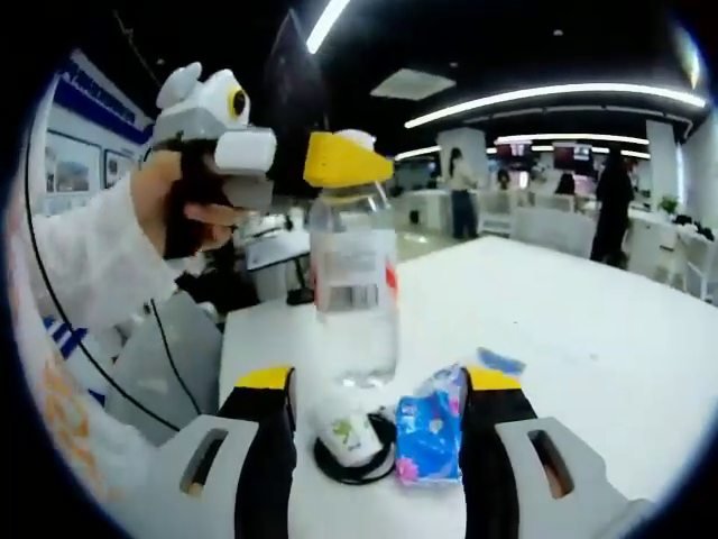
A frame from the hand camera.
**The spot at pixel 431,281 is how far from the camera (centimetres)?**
70.5

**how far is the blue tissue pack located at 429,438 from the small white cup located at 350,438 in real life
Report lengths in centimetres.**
9.2

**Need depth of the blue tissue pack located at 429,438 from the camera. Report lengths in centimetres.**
21.6

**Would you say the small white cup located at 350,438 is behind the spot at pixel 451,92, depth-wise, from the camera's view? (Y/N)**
N

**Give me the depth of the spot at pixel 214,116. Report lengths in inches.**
4.5

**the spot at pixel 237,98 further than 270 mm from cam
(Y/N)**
N

